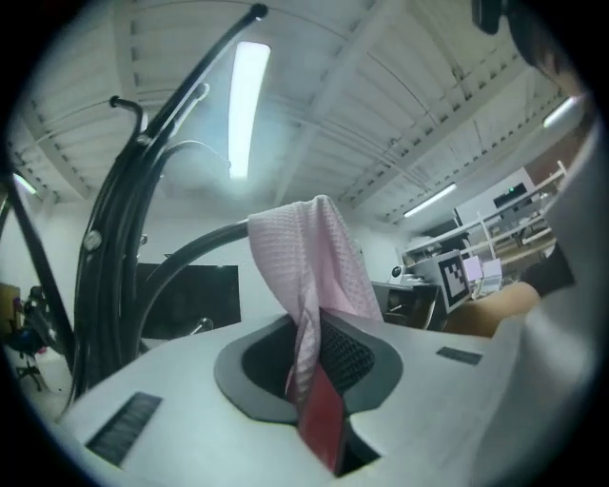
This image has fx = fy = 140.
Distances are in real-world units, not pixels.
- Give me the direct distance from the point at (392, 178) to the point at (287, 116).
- around 1.74 meters
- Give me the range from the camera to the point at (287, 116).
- around 0.98 meters
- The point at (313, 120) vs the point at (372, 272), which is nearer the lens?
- the point at (313, 120)
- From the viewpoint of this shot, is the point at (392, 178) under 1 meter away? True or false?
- false
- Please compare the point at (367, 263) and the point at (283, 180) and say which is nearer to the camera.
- the point at (283, 180)
